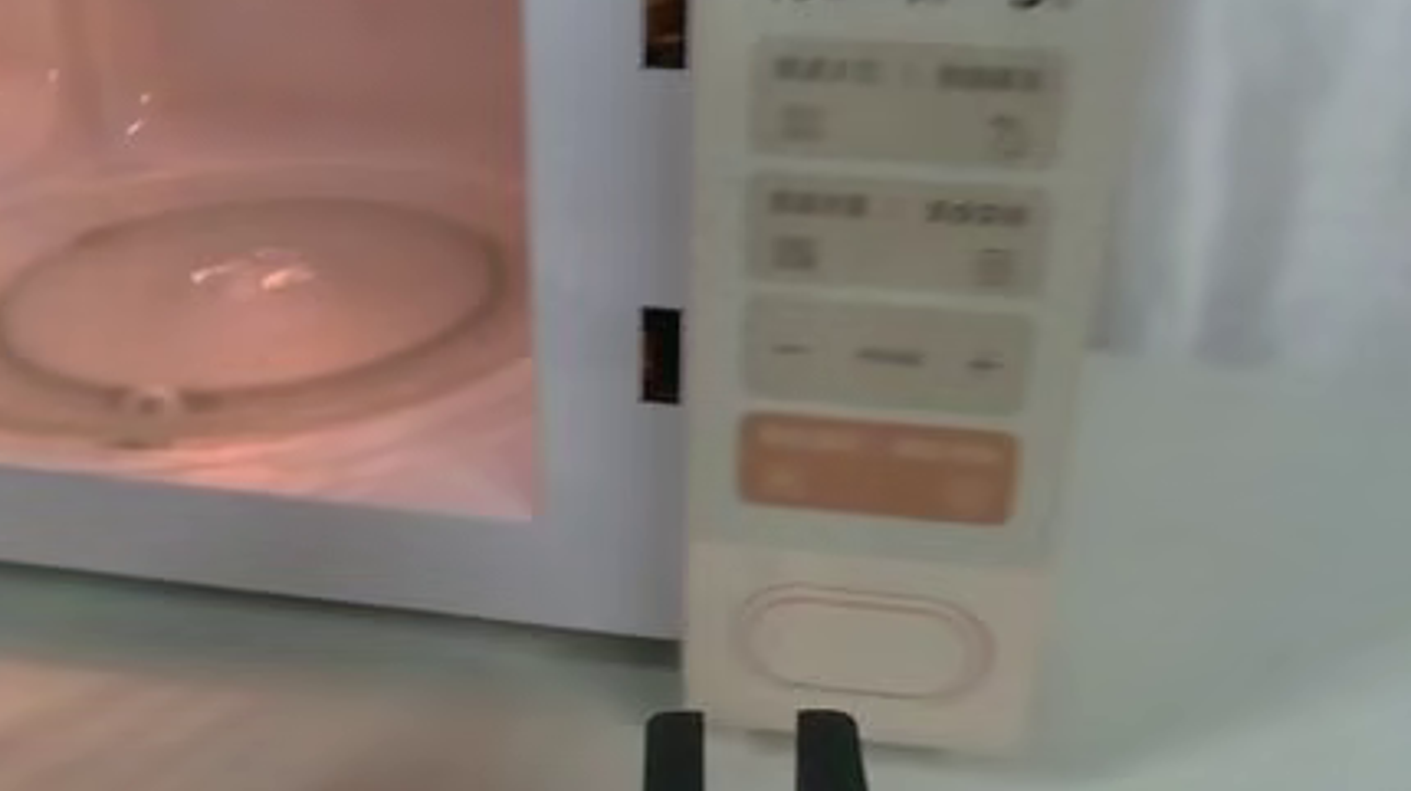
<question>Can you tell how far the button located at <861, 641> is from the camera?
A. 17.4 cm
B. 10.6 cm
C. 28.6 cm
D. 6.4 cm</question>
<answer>C</answer>
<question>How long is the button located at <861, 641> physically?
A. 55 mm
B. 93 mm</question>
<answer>A</answer>
